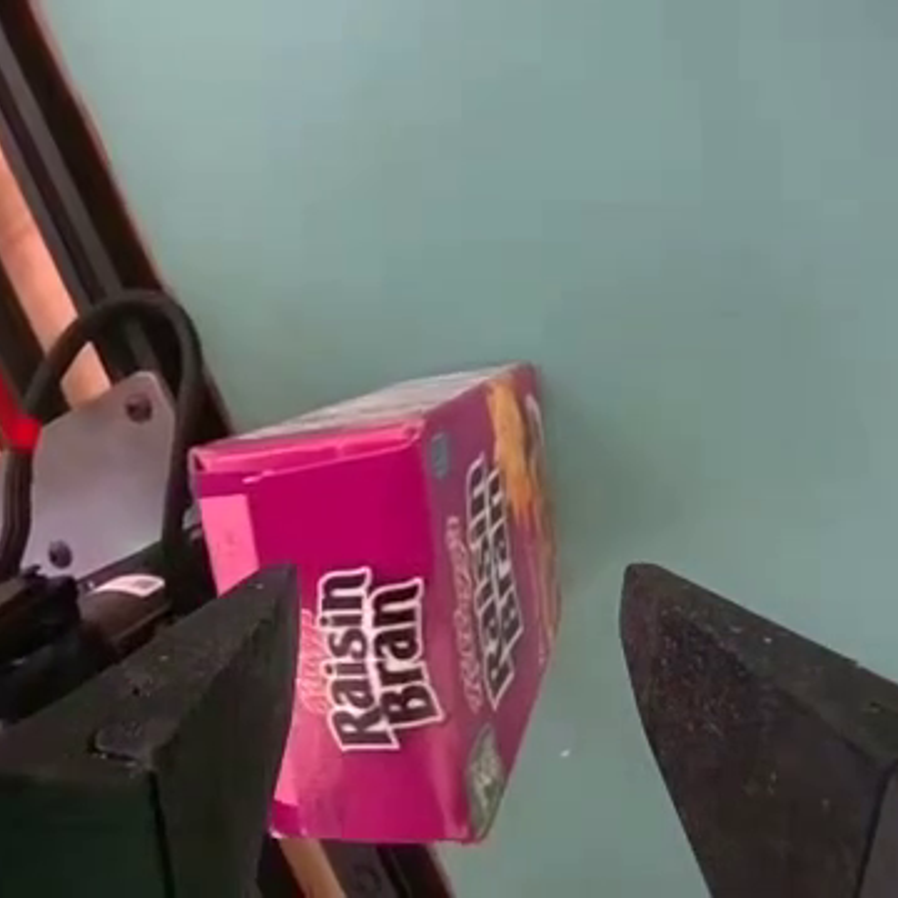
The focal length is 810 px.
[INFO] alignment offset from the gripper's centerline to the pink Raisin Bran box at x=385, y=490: 0.01m left, then 0.01m up
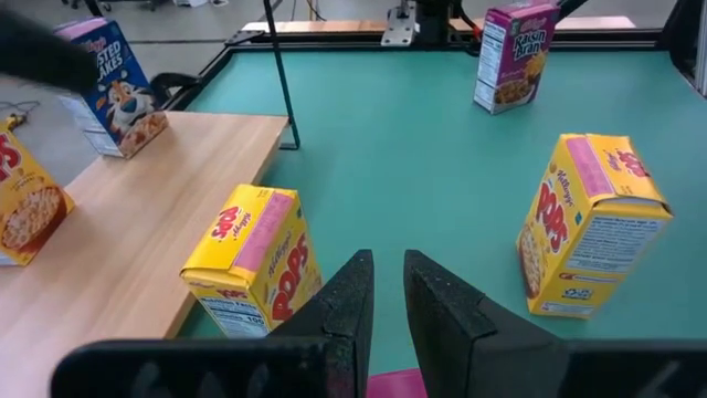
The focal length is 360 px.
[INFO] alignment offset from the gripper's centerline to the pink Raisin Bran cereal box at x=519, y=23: 0.17m right, then 0.11m up
